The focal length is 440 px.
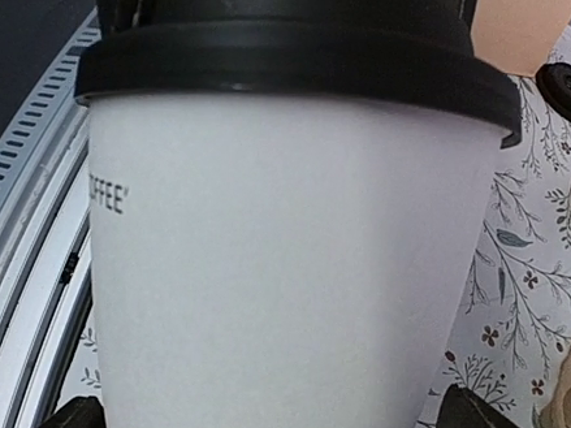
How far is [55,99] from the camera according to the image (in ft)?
1.114

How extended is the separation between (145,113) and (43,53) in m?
0.403

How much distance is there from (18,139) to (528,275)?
1.385 ft

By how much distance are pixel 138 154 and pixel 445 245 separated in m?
0.047

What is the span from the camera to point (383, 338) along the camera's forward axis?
0.063 metres

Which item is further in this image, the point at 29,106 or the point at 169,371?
the point at 29,106

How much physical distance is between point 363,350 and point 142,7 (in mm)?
63

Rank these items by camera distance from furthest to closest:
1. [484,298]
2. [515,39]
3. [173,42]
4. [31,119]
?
[515,39], [31,119], [484,298], [173,42]

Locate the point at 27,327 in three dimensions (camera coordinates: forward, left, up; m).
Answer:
(0.247, 0.166, -0.075)

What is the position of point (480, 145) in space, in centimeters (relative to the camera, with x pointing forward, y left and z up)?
(6.5, -3.1, 1.1)

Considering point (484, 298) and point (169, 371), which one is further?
point (484, 298)

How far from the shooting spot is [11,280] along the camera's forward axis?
26.0cm

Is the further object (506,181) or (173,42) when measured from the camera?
(506,181)

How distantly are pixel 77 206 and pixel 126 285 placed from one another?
0.865ft

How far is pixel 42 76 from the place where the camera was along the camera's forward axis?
35.2 centimetres

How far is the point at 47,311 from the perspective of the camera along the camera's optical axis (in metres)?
0.255

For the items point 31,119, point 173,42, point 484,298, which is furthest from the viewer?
point 31,119

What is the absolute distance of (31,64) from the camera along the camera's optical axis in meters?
0.358

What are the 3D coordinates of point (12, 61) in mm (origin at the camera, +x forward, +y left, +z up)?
(359, 267, 148)

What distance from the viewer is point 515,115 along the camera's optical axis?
68 mm

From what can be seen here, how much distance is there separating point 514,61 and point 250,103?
1.516 ft

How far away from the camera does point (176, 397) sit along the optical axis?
0.207 feet

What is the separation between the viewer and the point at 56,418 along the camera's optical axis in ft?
0.259
